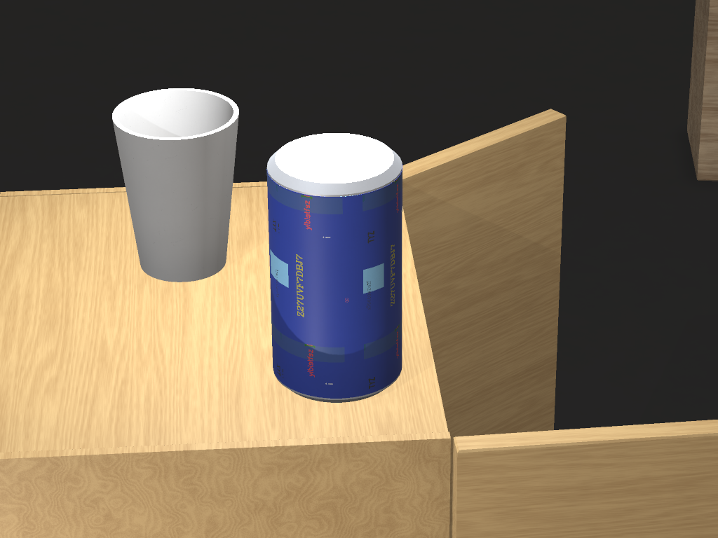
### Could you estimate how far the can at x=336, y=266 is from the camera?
That's 106.3 centimetres.

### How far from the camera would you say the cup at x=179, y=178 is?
I'd say 118.0 centimetres.

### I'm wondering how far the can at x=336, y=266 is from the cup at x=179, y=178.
Straight line: 15.2 centimetres.

